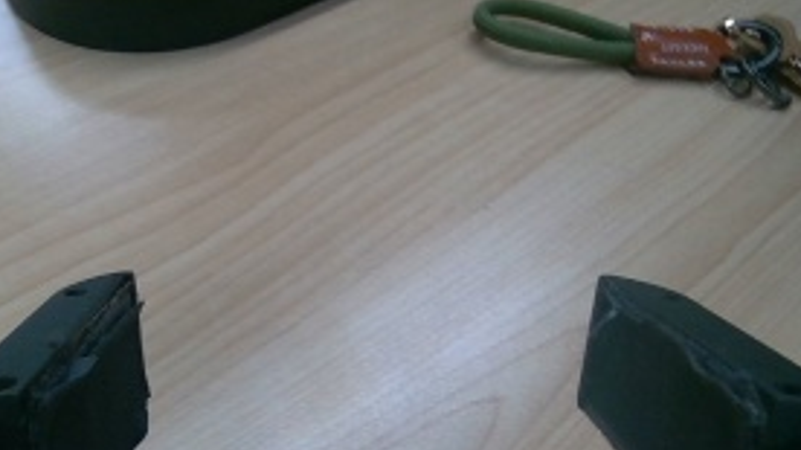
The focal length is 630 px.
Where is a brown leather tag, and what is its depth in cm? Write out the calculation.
Location: (680, 53)
Endpoints: (635, 49), (728, 54)
Apparent size = √((728 − 635)² + (54 − 49)²) = 93 px
Physical size ≈ 3.7 cm
Depth = focal length × physical size / apparent size = 630 × 3.7 / 93 = 25.1 cm
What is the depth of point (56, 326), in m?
0.085
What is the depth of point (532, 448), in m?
0.166
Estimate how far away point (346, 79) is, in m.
0.248
